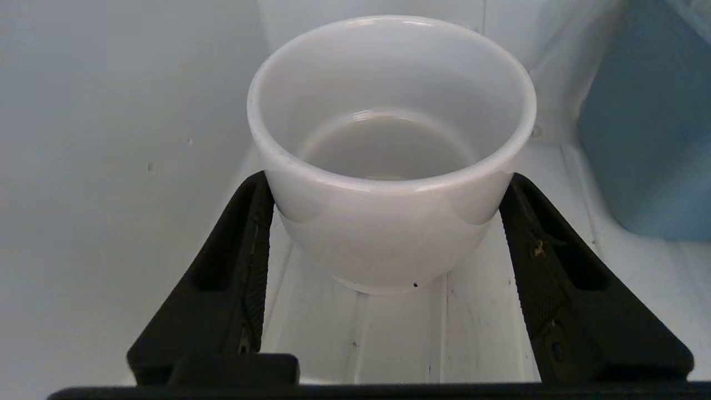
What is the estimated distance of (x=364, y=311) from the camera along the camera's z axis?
0.142m

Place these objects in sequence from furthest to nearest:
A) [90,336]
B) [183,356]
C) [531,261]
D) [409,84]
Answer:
[90,336] → [409,84] → [531,261] → [183,356]

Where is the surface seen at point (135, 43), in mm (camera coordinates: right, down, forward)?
(-107, -76, 173)

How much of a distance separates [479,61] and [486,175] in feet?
0.166

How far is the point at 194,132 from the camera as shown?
218 mm

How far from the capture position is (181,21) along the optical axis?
7.85 inches

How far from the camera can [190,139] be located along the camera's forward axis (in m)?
0.216

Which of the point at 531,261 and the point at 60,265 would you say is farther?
the point at 60,265

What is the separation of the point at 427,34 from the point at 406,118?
30 mm

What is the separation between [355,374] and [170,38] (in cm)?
19.1

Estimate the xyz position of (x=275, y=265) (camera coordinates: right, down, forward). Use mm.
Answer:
(-36, 29, 160)

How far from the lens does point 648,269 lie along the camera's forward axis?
0.516ft

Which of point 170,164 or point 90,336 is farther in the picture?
point 170,164

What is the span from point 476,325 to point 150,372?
0.109m

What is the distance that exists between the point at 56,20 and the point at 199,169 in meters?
0.101

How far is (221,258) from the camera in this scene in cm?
9.0

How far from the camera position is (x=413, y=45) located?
0.399 feet

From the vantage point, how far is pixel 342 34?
118mm

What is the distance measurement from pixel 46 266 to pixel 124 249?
1.46 inches

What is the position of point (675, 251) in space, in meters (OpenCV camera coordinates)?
(0.140, 0.023, 0.158)

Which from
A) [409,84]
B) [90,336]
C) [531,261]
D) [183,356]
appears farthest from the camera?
[90,336]

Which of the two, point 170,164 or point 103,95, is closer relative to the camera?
point 103,95

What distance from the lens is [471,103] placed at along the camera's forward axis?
4.80 inches
